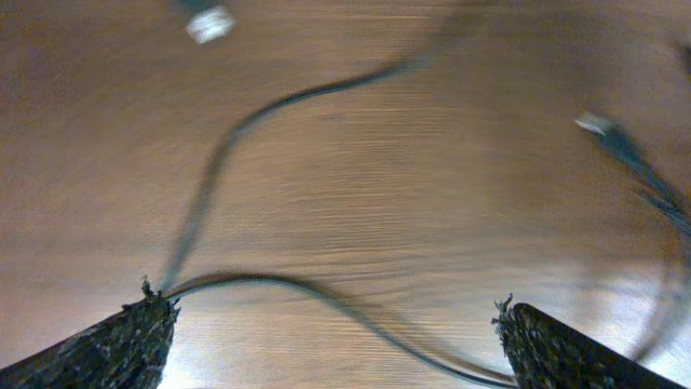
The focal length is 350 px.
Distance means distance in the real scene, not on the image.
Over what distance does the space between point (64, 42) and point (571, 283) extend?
33.6 cm

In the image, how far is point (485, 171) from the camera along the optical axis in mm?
204

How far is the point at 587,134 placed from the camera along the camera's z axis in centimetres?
20.2

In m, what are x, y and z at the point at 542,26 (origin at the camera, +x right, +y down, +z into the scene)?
(0.113, -0.097, 0.200)

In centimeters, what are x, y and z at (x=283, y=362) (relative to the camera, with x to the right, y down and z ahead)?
(-3.8, 10.2, 21.3)

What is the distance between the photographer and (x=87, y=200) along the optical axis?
0.213 m

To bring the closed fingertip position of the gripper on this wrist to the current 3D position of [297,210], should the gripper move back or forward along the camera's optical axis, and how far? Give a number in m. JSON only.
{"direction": "forward", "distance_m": 0.114}

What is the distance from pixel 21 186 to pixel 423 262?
251 mm

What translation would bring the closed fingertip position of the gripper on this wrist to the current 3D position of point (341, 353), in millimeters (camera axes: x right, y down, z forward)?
(-2, 62, 116)

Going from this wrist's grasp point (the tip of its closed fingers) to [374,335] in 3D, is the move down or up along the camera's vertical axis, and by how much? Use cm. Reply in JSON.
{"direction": "down", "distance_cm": 5.1}

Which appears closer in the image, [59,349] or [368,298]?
[59,349]

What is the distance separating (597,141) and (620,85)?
3.4cm

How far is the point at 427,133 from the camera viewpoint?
0.671 ft

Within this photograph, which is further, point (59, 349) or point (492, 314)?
point (492, 314)

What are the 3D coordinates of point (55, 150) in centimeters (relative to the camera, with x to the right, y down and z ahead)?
(-17.8, -2.7, 21.2)

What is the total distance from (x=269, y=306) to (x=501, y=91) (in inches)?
7.36

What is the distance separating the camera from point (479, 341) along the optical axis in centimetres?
20.8

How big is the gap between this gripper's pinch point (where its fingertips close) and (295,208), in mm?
120

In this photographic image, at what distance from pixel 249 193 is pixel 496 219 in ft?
0.480

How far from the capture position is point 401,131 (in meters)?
0.205

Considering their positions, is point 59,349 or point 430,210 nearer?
point 59,349

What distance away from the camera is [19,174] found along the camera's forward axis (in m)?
0.214

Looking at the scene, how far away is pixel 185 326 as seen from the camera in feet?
0.702

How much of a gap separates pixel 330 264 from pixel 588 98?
0.178 m

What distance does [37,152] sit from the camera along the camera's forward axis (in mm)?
213
